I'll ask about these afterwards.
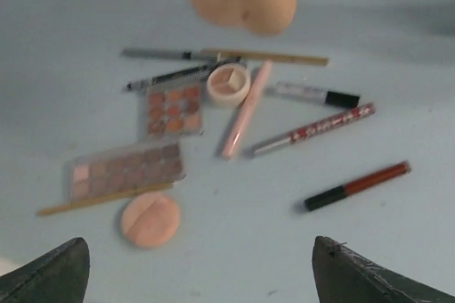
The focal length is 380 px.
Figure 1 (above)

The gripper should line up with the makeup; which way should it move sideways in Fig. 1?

right

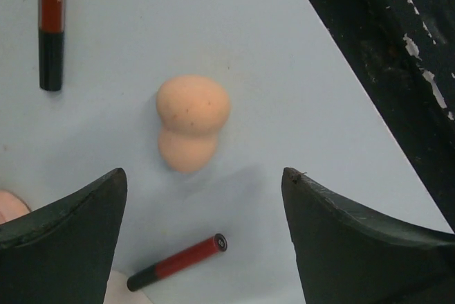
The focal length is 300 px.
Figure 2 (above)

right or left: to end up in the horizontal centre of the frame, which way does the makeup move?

right

